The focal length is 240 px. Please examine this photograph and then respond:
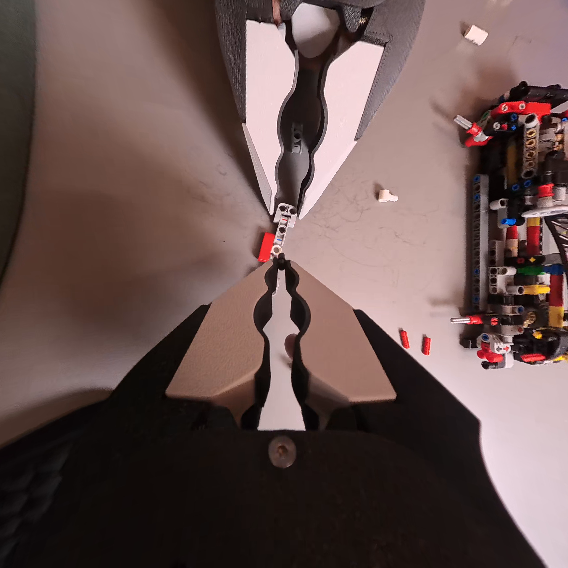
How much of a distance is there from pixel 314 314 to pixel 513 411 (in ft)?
0.896

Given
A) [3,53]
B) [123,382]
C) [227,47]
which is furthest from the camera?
[3,53]

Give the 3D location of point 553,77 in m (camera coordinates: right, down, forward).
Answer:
(0.250, -0.192, 0.222)

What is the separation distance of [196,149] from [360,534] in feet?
0.707

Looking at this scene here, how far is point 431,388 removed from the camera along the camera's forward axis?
66 mm

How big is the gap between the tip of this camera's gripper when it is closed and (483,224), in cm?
18.2

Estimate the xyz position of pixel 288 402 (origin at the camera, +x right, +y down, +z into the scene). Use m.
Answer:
(0.004, 0.098, 0.198)

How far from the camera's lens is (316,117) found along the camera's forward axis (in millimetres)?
192

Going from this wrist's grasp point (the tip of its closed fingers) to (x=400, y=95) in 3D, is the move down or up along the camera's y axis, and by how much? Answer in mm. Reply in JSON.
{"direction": "up", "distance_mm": 145}

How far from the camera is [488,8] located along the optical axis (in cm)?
21.0

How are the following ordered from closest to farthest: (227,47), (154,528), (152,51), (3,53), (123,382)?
1. (154,528)
2. (123,382)
3. (227,47)
4. (3,53)
5. (152,51)

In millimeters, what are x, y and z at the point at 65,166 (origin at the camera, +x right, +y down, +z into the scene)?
(-154, -82, 168)

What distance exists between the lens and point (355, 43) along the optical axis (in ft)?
0.373

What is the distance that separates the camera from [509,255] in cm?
21.1

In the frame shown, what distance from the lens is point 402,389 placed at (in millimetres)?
65

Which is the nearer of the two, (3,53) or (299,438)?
(299,438)

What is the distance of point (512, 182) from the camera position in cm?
19.8

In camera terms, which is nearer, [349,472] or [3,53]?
[349,472]

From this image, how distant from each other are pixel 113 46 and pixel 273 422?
1.002ft

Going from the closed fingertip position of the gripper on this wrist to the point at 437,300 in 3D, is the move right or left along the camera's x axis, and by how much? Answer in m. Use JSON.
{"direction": "right", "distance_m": 0.138}

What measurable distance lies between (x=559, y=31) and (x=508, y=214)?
191 millimetres

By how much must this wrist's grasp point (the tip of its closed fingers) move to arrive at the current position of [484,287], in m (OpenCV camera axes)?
(0.175, 0.018, 0.055)

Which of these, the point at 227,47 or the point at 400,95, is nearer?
the point at 227,47

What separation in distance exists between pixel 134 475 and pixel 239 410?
1.15 inches

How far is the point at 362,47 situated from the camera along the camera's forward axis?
0.375 feet

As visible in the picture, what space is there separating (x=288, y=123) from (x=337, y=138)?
0.230ft

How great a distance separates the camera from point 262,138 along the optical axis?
0.463 feet
